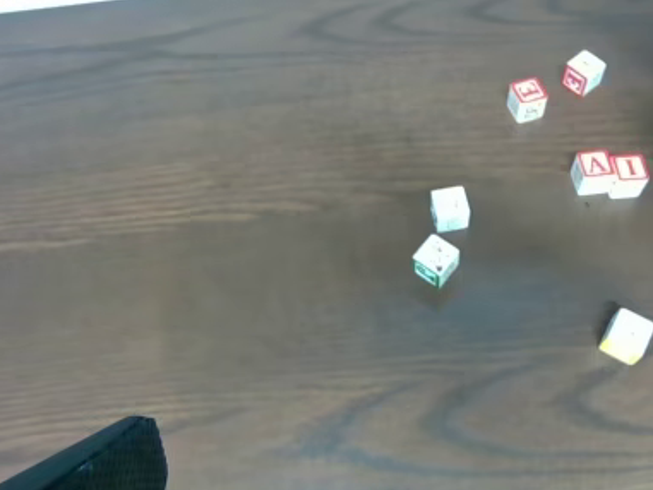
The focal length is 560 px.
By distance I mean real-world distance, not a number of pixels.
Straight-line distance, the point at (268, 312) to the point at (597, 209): 0.322 meters.
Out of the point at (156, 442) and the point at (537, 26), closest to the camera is the point at (156, 442).
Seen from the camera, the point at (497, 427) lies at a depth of 0.426 meters.
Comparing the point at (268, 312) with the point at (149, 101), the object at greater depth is the point at (149, 101).
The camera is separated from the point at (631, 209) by 0.495 meters.
